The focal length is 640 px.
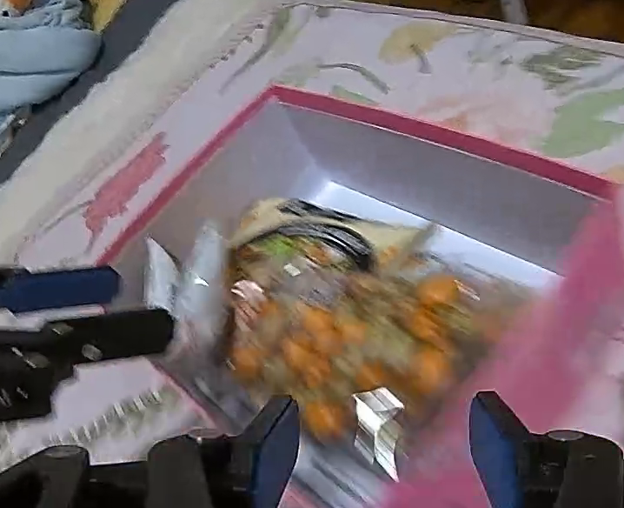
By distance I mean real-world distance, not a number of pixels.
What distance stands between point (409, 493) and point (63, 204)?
63.6 centimetres

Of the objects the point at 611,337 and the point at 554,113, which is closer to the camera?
the point at 611,337

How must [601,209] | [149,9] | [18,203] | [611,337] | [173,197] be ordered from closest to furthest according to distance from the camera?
[601,209] → [611,337] → [173,197] → [18,203] → [149,9]

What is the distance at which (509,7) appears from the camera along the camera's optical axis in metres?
1.076

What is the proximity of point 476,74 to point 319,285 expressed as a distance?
31.0cm

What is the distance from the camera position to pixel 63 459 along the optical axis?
8.8 cm

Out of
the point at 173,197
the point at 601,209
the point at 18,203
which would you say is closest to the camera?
the point at 601,209

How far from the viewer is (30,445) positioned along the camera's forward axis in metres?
0.528

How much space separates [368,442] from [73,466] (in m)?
0.196

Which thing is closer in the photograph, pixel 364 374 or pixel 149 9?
pixel 364 374

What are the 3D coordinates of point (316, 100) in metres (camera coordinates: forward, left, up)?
(0.454, -0.002, 0.109)

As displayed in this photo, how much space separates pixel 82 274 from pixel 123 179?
46.9 cm

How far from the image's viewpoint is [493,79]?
544 millimetres

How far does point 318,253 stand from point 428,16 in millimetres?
410

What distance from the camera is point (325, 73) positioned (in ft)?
2.192

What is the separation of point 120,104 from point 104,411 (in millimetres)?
498

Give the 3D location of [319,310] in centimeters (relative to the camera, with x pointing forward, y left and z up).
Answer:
(32.8, -0.4, -2.9)

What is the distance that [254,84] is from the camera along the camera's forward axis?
73.0 cm

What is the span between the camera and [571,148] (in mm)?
457

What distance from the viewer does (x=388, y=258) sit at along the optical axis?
1.269ft

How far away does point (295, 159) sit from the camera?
1.720ft

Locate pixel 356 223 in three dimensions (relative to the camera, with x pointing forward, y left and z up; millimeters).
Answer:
(417, -29, 20)
